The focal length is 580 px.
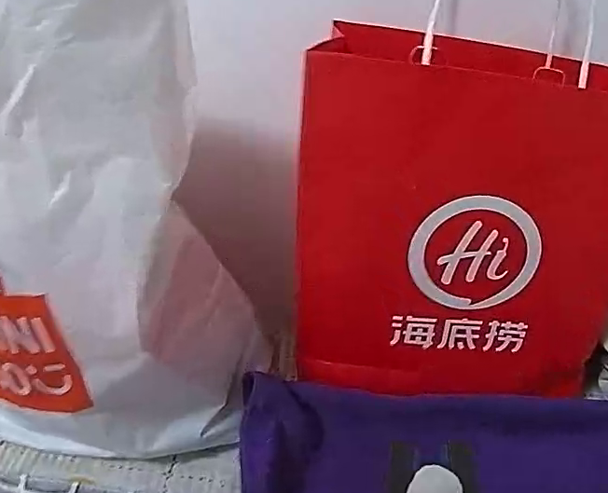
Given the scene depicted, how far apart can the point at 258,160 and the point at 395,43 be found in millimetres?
141

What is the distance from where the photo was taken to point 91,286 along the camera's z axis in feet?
0.91

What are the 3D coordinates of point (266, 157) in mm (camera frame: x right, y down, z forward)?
(-31, -70, 452)

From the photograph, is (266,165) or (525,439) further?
(266,165)

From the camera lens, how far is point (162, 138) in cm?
27.1

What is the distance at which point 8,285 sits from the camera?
0.28 meters

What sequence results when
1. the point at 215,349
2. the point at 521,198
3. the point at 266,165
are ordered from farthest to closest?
the point at 266,165 > the point at 215,349 > the point at 521,198

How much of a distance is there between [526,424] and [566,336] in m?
0.08

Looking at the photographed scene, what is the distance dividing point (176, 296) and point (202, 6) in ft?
0.71

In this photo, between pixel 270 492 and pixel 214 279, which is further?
pixel 214 279

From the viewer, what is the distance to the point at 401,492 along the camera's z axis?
0.311 ft

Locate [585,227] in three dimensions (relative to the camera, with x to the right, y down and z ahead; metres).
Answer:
(0.178, -0.015, 0.335)

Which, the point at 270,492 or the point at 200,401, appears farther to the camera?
the point at 200,401

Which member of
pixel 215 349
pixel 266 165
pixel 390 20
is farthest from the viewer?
pixel 266 165

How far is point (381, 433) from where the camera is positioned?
40.3 cm

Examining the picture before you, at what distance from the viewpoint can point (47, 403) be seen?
322 millimetres

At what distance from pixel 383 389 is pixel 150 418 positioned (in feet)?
0.57

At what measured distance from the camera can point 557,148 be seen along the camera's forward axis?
1.023 ft

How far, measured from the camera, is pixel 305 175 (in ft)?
1.11

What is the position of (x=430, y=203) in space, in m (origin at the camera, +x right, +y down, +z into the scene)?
(0.075, -0.026, 0.337)

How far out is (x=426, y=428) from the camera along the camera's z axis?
40.3 cm

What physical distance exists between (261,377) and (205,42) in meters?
0.25

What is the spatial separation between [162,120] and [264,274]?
25.2cm
